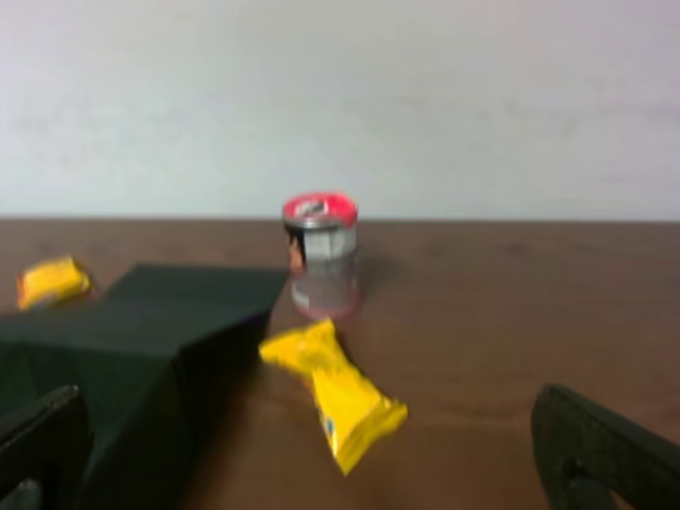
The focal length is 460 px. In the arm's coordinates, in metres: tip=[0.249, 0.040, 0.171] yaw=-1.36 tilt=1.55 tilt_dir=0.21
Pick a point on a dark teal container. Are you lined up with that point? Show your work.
Dark teal container: pixel (123, 354)
Where the gripper would land, going straight down: below the image
Offset right in the image ~ -0.129 m
Offset up in the image ~ 0.164 m
Image right, in the arm's axes = (cos(yaw), sin(yaw)) = (cos(-1.36), sin(-1.36)) = (0.209, -0.978)
Image up, in the arm's axes = (-sin(yaw), cos(yaw)) = (0.978, 0.209)
Move = offset right * image right + offset up * image up = -0.129 * (0.209, -0.978) + 0.164 * (0.978, 0.209) = (0.133, 0.160) m
New position = tip + move = (0.249, 0.040) + (0.133, 0.160) = (0.382, 0.200) m
Distance to move = sqrt(0.133**2 + 0.160**2) = 0.208 m
Lined up (within 0.02 m)? 0.208 >= 0.02, so no
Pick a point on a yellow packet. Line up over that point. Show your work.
Yellow packet: pixel (336, 390)
Where the gripper would land, going straight down: below the image
Offset right in the image ~ 0.003 m
Offset up in the image ~ 0.168 m
Image right, in the arm's axes = (cos(yaw), sin(yaw)) = (cos(-1.36), sin(-1.36)) = (0.209, -0.978)
Image up, in the arm's axes = (-sin(yaw), cos(yaw)) = (0.978, 0.209)
Move = offset right * image right + offset up * image up = 0.003 * (0.209, -0.978) + 0.168 * (0.978, 0.209) = (0.165, 0.032) m
New position = tip + move = (0.249, 0.040) + (0.165, 0.032) = (0.414, 0.072) m
Distance to move = sqrt(0.165**2 + 0.032**2) = 0.168 m
Lined up before moving (within 0.02 m)? 0.168 >= 0.02, so no
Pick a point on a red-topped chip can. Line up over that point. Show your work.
Red-topped chip can: pixel (320, 234)
Where the gripper would land, going straight down: below the image
Offset right in the image ~ 0.003 m
Offset up in the image ~ 0.294 m
Image right, in the arm's axes = (cos(yaw), sin(yaw)) = (cos(-1.36), sin(-1.36)) = (0.209, -0.978)
Image up, in the arm's axes = (-sin(yaw), cos(yaw)) = (0.978, 0.209)
Move = offset right * image right + offset up * image up = 0.003 * (0.209, -0.978) + 0.294 * (0.978, 0.209) = (0.288, 0.059) m
New position = tip + move = (0.249, 0.040) + (0.288, 0.059) = (0.537, 0.099) m
Distance to move = sqrt(0.288**2 + 0.059**2) = 0.294 m
Lined up before moving (within 0.02 m)? 0.294 >= 0.02, so no
